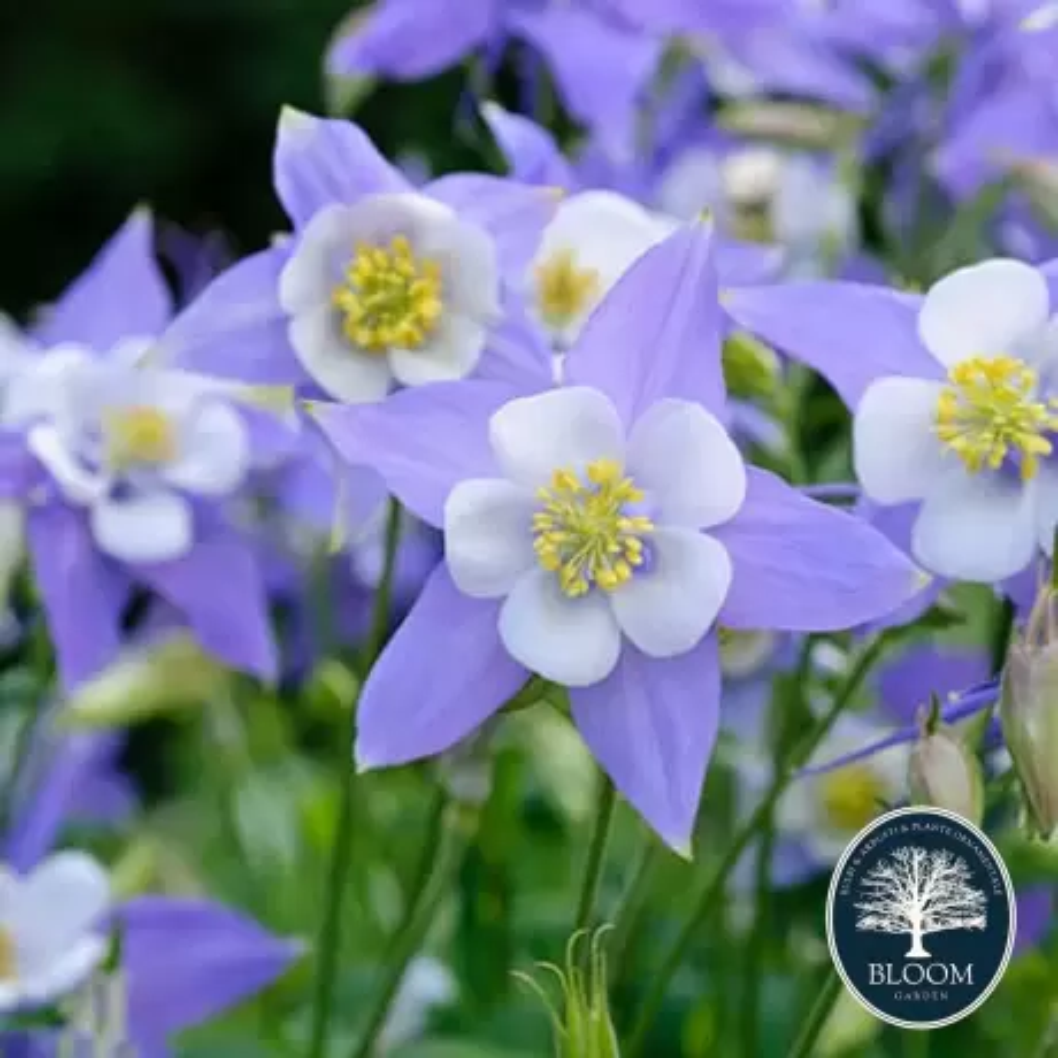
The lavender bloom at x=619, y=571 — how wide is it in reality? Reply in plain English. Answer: About 6.5 cm across.
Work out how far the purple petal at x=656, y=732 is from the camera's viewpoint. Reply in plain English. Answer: 34.9 cm, roughly.
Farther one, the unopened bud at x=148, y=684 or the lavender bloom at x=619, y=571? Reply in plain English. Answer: That would be the unopened bud.
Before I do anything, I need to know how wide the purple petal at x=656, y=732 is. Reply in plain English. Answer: I'd put it at 1.4 cm.
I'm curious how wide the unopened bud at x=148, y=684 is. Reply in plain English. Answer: Looks like 1.0 cm.
